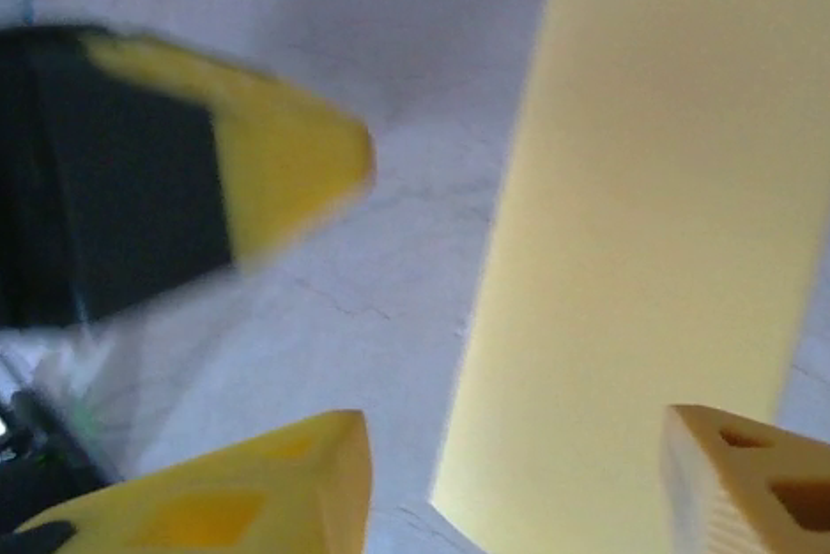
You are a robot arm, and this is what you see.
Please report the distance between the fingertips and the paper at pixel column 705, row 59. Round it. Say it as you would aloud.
five inches
